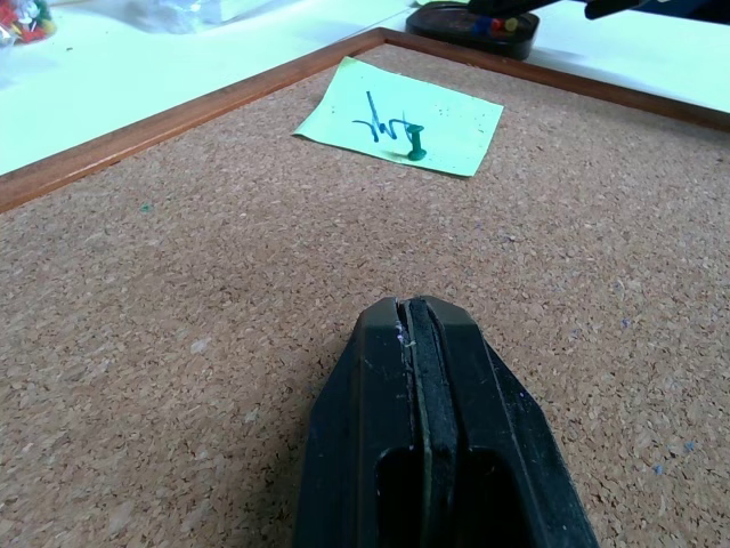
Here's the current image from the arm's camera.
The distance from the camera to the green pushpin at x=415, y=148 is 178 mm.
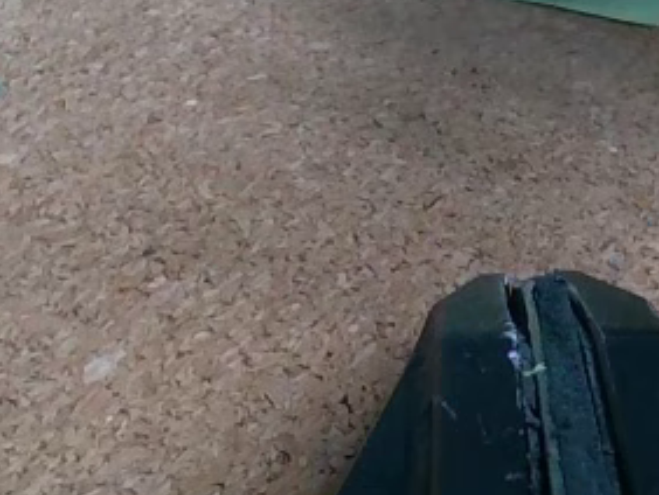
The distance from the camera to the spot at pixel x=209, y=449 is 106 mm.
